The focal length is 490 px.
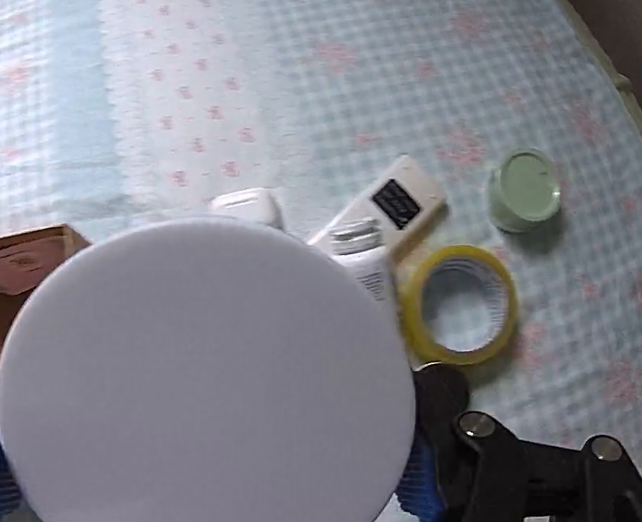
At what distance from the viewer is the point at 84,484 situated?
6.7 centimetres

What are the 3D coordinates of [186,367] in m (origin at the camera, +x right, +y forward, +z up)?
(-0.020, 0.073, -0.017)

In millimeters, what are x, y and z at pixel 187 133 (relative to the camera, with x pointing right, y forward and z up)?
(-125, 435, 120)

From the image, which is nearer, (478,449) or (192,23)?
(478,449)

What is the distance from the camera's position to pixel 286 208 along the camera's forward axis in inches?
16.76

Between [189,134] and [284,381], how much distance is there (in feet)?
1.32

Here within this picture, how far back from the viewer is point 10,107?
0.43 m

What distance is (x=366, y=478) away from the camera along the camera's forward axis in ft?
0.25

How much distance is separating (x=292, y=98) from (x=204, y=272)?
0.41 m

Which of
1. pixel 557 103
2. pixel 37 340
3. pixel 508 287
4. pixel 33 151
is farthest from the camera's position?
pixel 557 103

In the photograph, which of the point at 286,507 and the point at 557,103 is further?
the point at 557,103

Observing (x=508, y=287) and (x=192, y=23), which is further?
(x=192, y=23)

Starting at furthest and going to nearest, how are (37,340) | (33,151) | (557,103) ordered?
(557,103) > (33,151) > (37,340)

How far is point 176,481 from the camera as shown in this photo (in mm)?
70

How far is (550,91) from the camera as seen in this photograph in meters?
0.47

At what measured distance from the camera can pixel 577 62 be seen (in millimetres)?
477

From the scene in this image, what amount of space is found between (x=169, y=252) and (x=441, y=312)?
36.4cm

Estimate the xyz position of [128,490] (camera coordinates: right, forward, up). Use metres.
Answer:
(-0.029, 0.068, -0.038)

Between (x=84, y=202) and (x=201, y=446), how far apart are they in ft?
1.33

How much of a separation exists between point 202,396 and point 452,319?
0.36 m

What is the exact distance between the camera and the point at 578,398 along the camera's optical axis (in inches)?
15.22

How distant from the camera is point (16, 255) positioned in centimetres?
32.2

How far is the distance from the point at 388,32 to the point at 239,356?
1.579 feet
